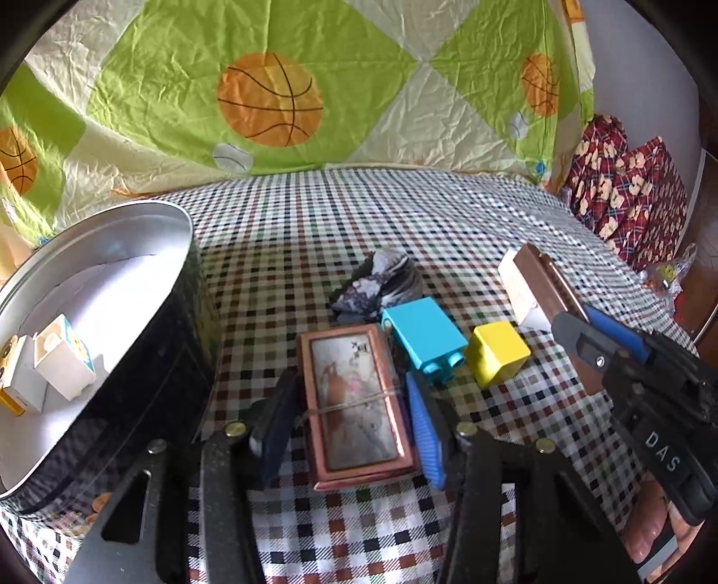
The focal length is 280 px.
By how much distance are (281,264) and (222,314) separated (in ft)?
0.220

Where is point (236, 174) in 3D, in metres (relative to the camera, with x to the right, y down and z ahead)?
(-0.186, -0.214, 0.380)

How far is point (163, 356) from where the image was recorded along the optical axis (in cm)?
8.8

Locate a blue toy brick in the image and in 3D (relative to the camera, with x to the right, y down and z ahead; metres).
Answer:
(423, 332), at (0.036, 0.013, 0.134)

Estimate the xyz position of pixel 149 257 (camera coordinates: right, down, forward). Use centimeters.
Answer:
(-19.3, -4.8, 20.9)

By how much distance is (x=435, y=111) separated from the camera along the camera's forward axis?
365mm

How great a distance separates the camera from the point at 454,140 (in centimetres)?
41.1

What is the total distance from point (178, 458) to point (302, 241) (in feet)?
0.698

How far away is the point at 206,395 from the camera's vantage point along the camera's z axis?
126mm

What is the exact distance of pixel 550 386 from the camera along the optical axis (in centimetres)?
14.2

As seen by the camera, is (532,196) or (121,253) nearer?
(121,253)

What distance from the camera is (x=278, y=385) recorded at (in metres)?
0.102

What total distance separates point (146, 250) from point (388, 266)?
0.742 feet

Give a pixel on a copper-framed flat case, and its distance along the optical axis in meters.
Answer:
(357, 404), 0.106 meters

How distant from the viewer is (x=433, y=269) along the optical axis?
0.744ft

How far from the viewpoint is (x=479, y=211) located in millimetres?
340

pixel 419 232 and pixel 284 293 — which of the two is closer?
pixel 284 293

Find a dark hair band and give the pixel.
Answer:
(382, 282)

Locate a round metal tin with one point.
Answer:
(117, 214)

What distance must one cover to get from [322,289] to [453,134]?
41.7 cm

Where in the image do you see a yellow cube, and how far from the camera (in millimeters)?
[495,352], 134 millimeters

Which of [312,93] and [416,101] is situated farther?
[416,101]
